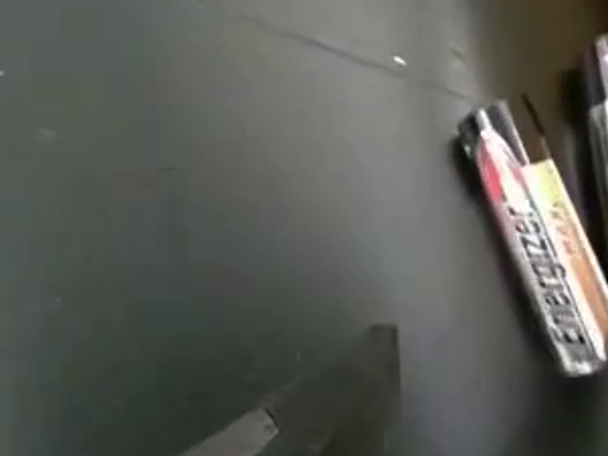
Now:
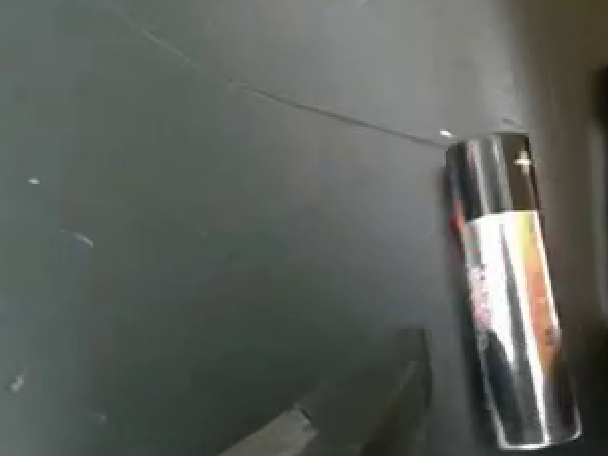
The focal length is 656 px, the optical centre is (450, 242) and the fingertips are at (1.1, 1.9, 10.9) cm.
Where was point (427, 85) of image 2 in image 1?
[388, 21]
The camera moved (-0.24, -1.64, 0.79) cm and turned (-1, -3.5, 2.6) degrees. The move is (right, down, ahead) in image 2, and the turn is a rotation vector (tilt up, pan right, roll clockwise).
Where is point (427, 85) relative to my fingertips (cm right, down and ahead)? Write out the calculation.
Match in image 1: (388, 21)
Lens distortion: small
Without the rotation = (388, 21) rotated by (1, 3.5, -2.6) degrees = (418, 11)
Shift in y = 11 − 85 = -74 px
Pixels from centre = 11 − 242 = -231 px
Depth = (focal length × move down − pixels from centre × move ahead) ÷ shift = (656 × (-1.64) − (-231) × 0.79) ÷ (-74) = (-1075.84 − (-182.49)) ÷ (-74) = -893.35 ÷ (-74) = 12.1 cm
Right of the camera = (x − centre x) × depth ÷ focal length = (427 − 450) × 12.1 ÷ 656 = -0.4 cm
Down from the camera = (y − centre y) × depth ÷ focal length = (85 − 242) × 12.1 ÷ 656 = -2.9 cm
Offset = (right, down, depth) − fingertips = (-0.4, -2.9, 12.1) − (1.1, 1.9, 10.9) = (-1.5, -4.8, 1.2) cm
Between the fingers? no
